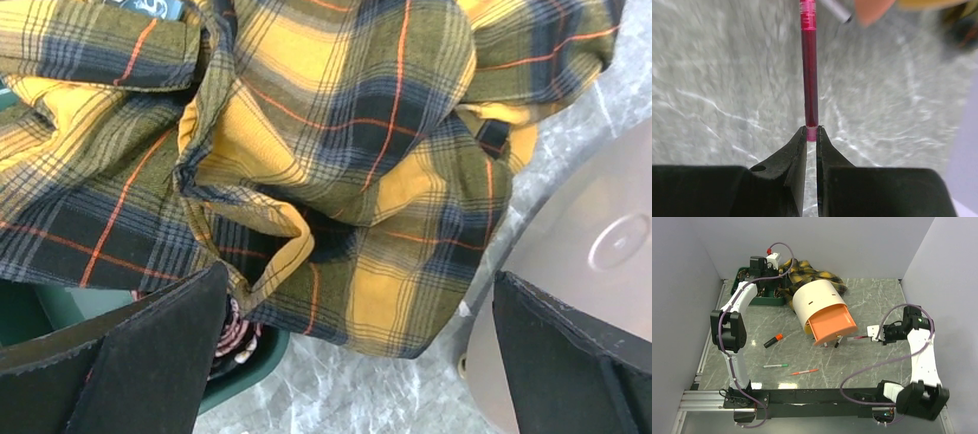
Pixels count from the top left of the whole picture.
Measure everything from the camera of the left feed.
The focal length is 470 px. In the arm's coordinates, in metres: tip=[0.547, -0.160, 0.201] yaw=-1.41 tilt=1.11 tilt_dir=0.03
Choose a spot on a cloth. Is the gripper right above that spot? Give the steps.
Cloth: pixel (354, 115)
Going straight down, the gripper lands at: (318, 296)
Gap right in the picture ~ 0.010 m
Gap up in the picture ~ 0.087 m
Picture right, in the arm's axes = (cos(yaw), sin(yaw)) = (cos(-1.41), sin(-1.41)) = (0.160, -0.987)
Picture up, in the arm's axes = (-sin(yaw), cos(yaw)) = (0.987, 0.160)
Move = gap right * picture right + gap up * picture up = 0.010 * (0.160, -0.987) + 0.087 * (0.987, 0.160) = (0.087, 0.004) m
Goal = tip + move = (0.547, -0.160) + (0.087, 0.004) = (0.634, -0.156) m
Distance to move = sqrt(0.087**2 + 0.004**2) = 0.087 m
Lined up (within 0.02 m)? 0.087 >= 0.02, so no
